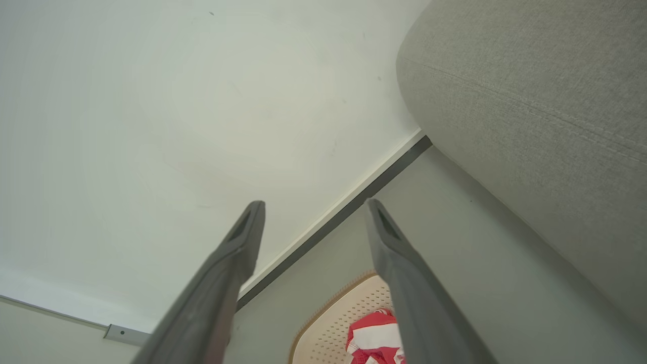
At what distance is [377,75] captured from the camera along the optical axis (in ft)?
1.84

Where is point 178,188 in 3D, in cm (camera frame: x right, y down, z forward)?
(-38.4, -3.6, 64.9)

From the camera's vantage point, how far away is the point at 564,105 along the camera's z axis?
0.580 ft

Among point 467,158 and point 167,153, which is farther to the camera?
point 167,153

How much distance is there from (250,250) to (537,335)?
0.47 metres

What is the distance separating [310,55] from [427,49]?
268 mm

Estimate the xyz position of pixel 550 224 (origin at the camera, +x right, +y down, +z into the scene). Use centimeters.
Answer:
(22.9, 2.3, 23.9)

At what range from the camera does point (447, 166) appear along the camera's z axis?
616 mm

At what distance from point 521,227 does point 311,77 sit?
20.34 inches

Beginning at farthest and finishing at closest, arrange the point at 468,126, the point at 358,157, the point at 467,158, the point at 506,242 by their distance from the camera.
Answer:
the point at 358,157 → the point at 506,242 → the point at 467,158 → the point at 468,126

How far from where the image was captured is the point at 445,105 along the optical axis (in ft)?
1.06

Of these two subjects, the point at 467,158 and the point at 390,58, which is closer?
the point at 467,158

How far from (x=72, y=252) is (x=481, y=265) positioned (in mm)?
1090

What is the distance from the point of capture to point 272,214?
74.5 cm

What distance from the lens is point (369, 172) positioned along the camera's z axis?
2.329 ft

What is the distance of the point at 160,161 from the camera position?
60.1cm

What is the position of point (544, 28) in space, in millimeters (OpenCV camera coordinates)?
(190, -149, 197)

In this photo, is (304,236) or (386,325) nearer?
(386,325)

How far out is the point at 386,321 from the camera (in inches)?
18.23

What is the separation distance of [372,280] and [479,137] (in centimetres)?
30.2

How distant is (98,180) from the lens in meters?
0.60

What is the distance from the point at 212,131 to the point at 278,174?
0.633 ft

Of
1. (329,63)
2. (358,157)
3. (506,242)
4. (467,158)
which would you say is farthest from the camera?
(358,157)
